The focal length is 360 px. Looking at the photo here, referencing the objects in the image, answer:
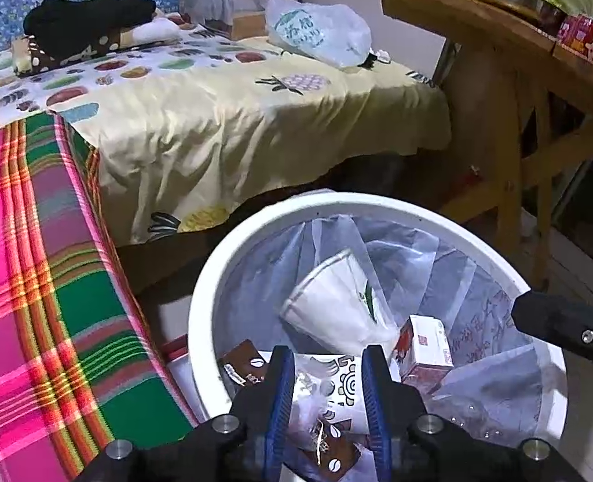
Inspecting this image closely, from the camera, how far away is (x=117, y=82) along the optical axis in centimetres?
62.5

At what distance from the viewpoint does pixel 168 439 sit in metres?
0.131

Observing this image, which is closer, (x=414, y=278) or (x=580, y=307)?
(x=580, y=307)

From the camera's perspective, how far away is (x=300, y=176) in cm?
74.8

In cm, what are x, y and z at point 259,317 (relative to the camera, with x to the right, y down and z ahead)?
(-2.7, 5.4, 24.9)

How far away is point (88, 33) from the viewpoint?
2.432 ft

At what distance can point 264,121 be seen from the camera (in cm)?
60.9

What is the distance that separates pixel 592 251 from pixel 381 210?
106.4 cm

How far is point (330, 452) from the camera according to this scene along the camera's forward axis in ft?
0.535

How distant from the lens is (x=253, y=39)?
1.049 m

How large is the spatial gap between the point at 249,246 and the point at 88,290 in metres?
0.105

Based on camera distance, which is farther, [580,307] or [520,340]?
[520,340]

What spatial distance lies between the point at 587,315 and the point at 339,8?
3.459ft

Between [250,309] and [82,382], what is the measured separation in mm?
126

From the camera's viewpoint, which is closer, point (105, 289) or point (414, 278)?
point (105, 289)

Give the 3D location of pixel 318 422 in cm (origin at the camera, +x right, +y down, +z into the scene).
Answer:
(1.0, 9.8, 17.5)

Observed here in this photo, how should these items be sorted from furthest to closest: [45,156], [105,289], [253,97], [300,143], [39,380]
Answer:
1. [300,143]
2. [253,97]
3. [45,156]
4. [105,289]
5. [39,380]

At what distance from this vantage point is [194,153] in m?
0.554

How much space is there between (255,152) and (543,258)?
74.3cm

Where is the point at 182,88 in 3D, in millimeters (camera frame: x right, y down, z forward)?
(-224, -294, 622)

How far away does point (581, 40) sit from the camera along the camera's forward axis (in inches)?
12.35

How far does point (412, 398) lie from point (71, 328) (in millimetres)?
168

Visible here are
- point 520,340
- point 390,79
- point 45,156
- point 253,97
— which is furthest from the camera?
point 390,79
